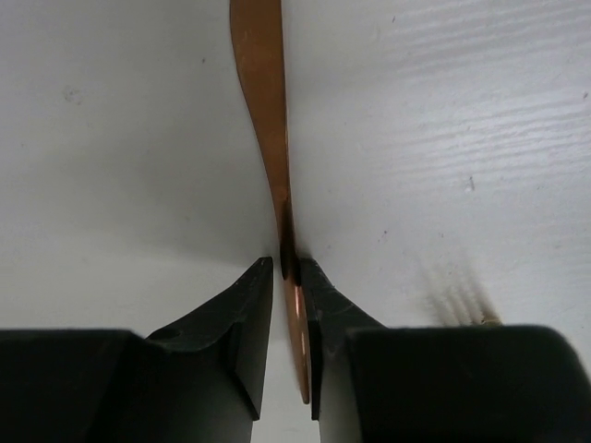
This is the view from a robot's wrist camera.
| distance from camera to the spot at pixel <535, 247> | 13.4 cm. |
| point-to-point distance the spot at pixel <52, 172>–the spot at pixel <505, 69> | 15.2 cm. |
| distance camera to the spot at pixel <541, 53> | 9.5 cm. |
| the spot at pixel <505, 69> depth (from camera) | 9.8 cm. |
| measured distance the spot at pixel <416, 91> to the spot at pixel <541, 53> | 3.3 cm. |
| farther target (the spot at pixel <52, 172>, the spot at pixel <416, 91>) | The spot at pixel <52, 172>. |
